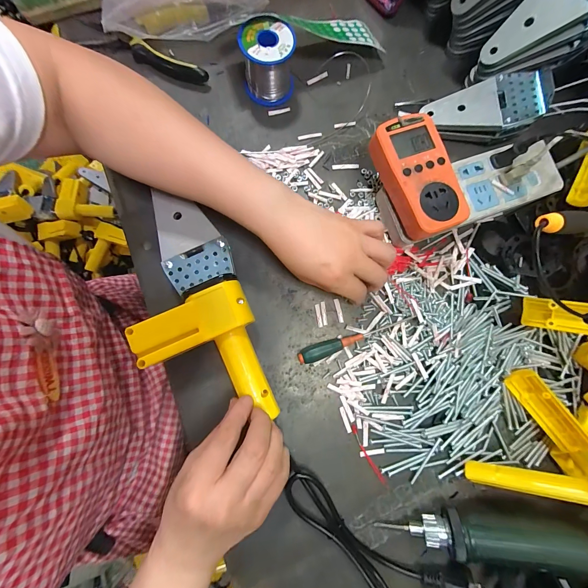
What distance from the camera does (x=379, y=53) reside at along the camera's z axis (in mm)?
381

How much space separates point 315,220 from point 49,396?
0.834 feet

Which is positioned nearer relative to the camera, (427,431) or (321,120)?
(427,431)

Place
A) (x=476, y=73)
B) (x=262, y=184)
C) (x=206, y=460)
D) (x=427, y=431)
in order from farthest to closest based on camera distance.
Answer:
(x=476, y=73), (x=427, y=431), (x=262, y=184), (x=206, y=460)

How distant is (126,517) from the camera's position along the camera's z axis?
34.9 centimetres

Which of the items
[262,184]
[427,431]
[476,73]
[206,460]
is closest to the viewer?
[206,460]

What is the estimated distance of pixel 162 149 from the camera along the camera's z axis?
0.24m

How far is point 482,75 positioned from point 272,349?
44.8 cm

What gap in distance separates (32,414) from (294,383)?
0.22 m

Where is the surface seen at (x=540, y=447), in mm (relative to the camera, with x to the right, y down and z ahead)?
(282, 174, 323)

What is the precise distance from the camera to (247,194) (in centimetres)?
25.3

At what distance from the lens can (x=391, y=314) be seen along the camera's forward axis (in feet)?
1.10

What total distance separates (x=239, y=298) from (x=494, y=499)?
35.1 centimetres

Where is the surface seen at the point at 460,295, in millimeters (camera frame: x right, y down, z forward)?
(206, 1, 344)

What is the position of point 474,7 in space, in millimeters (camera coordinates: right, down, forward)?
(225, -357, 330)

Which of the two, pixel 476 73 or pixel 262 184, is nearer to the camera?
pixel 262 184

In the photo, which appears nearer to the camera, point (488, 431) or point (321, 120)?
point (488, 431)

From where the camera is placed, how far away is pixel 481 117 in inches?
13.46

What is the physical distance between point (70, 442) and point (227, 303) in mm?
158

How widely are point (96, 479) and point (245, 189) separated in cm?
27.7

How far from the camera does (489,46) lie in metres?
0.33

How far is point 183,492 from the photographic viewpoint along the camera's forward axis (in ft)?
0.71

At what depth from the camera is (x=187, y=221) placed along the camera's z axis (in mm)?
312
